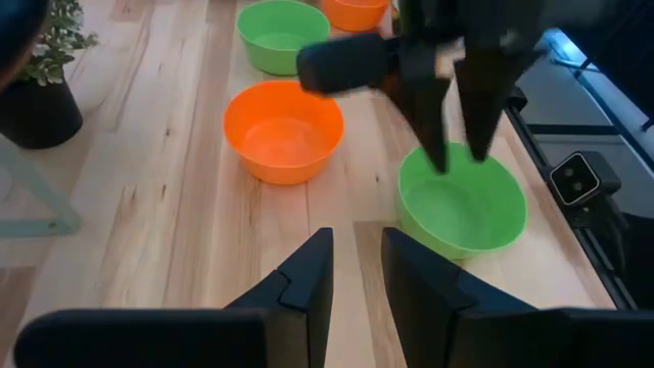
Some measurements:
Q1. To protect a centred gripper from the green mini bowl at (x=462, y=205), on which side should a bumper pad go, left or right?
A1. right

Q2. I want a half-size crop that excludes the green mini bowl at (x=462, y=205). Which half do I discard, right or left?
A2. right

